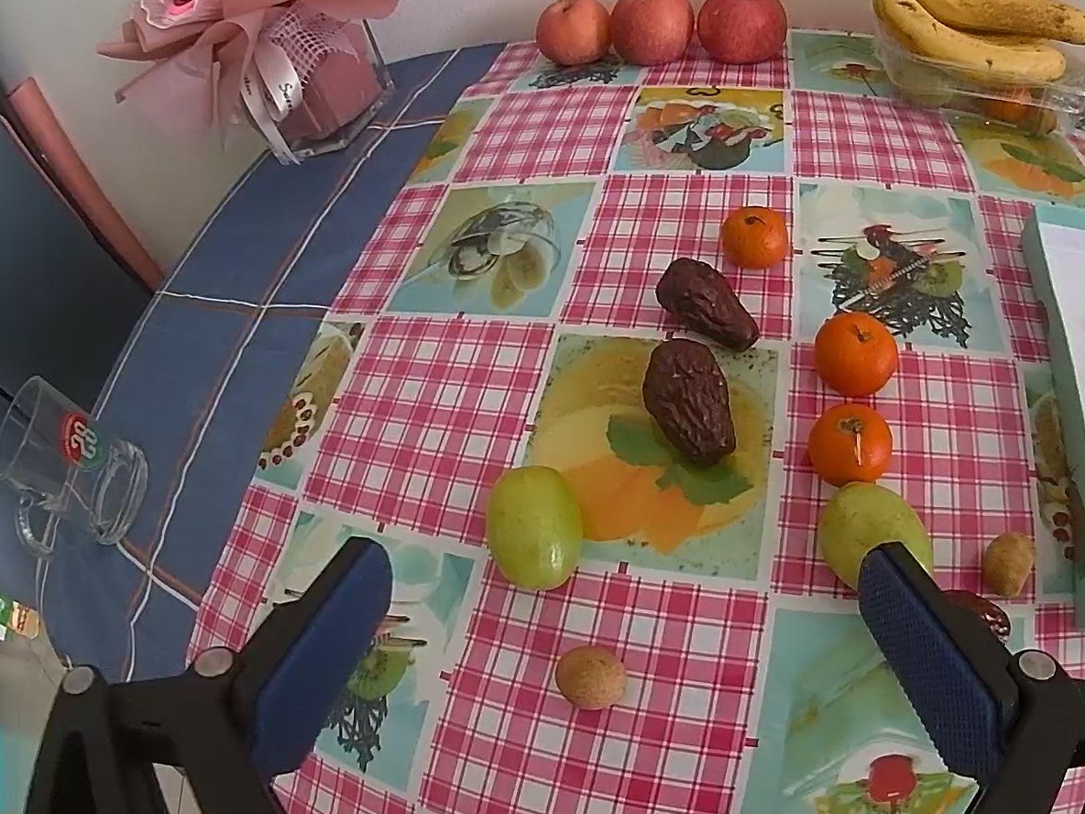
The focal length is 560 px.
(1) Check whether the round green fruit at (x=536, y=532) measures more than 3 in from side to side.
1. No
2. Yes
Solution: 1
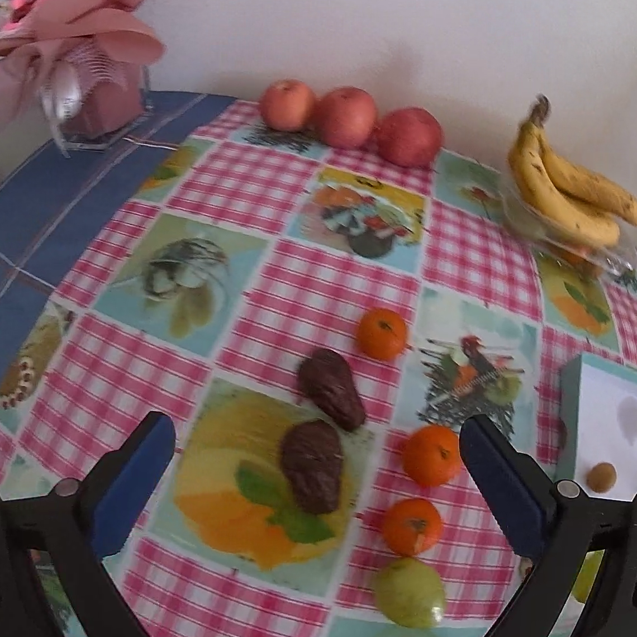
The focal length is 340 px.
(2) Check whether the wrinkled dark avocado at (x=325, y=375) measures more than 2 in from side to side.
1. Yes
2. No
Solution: 2
